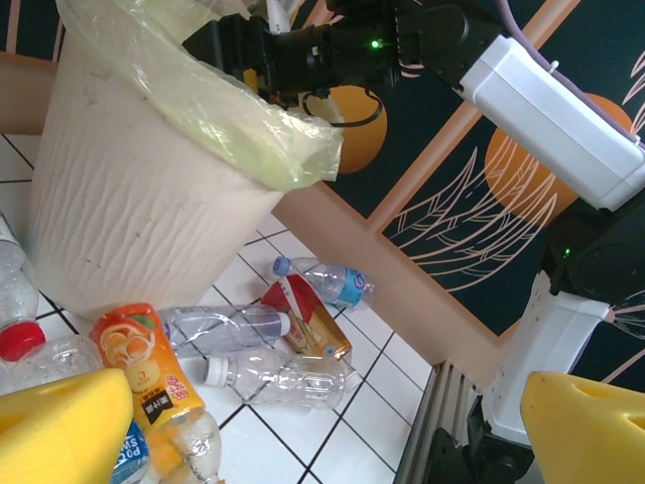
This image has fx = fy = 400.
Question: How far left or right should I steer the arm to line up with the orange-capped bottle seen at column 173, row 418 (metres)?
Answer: left 0.126 m

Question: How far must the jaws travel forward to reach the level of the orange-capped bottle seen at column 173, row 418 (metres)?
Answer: about 0.164 m

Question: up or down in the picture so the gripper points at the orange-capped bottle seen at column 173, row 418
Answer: down

